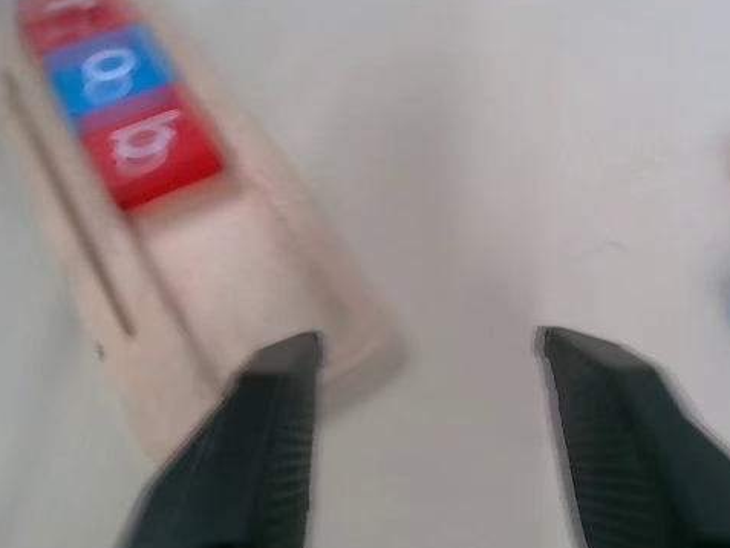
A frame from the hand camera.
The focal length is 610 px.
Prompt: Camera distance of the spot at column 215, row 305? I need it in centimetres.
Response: About 15.4 cm

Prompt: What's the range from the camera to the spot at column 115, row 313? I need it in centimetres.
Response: About 14.6 cm

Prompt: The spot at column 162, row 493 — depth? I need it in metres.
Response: About 0.066 m

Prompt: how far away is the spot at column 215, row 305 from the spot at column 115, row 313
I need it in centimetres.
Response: About 2.3 cm

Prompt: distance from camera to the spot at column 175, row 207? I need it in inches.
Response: About 6.6 in

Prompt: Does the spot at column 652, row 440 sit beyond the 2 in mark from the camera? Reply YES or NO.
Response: YES

